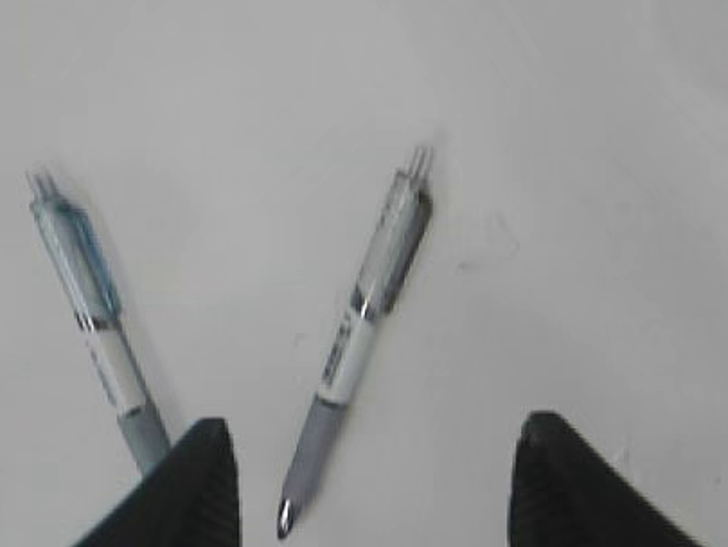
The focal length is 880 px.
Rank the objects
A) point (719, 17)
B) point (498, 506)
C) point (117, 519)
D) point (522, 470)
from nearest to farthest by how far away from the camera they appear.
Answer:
1. point (117, 519)
2. point (522, 470)
3. point (719, 17)
4. point (498, 506)

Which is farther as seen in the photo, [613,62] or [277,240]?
[277,240]

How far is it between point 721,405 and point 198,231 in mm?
184

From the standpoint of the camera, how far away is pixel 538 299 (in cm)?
29.1

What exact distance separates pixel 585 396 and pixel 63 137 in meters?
0.20

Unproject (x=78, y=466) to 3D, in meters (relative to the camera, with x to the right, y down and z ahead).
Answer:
(-0.106, 0.071, 0.332)

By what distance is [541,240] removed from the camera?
288 mm

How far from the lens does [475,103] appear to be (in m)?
0.29

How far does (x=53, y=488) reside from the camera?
0.34m

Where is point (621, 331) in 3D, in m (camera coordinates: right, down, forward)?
(0.084, 0.019, 0.286)

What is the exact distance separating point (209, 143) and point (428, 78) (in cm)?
8.0

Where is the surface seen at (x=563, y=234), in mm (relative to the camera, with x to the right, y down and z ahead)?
(65, -13, 287)

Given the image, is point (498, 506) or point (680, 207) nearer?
point (680, 207)

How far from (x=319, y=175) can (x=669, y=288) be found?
121mm

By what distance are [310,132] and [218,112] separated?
0.110 ft

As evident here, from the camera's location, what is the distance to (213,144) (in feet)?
1.01

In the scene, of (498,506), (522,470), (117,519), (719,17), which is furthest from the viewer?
(498,506)

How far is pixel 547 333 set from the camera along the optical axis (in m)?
0.29

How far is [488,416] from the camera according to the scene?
0.30m

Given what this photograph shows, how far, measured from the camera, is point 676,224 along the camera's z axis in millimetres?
279

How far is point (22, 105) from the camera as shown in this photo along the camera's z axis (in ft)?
1.06

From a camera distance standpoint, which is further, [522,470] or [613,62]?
[613,62]

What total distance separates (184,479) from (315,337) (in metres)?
0.21
